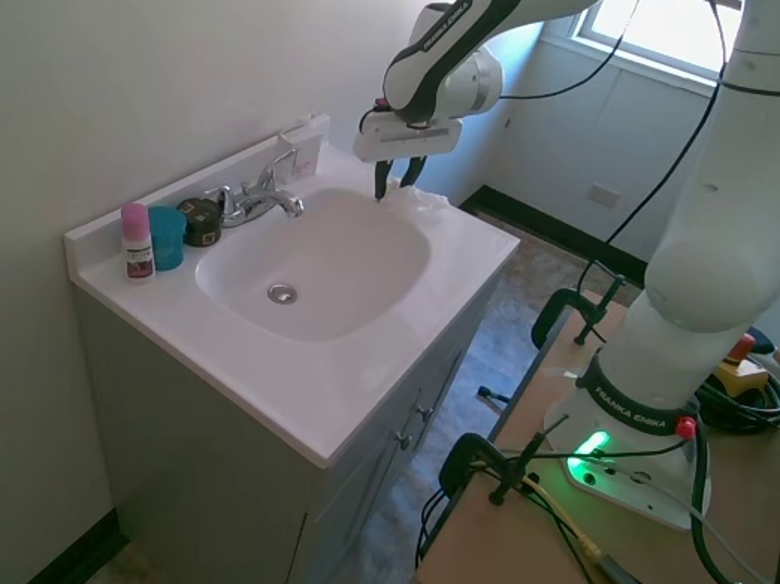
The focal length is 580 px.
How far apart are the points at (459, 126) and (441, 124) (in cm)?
4.4
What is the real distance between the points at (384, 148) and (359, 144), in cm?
4.6
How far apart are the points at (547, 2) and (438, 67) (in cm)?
14.4
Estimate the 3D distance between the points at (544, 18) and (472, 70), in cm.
14.1
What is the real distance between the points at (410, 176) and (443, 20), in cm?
36.8
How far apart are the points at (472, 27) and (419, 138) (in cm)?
31.3
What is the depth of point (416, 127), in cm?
97.5
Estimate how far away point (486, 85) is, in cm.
82.9
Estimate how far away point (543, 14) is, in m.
0.673
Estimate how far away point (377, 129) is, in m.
0.957
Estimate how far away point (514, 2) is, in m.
0.661
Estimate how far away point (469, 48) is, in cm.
71.9
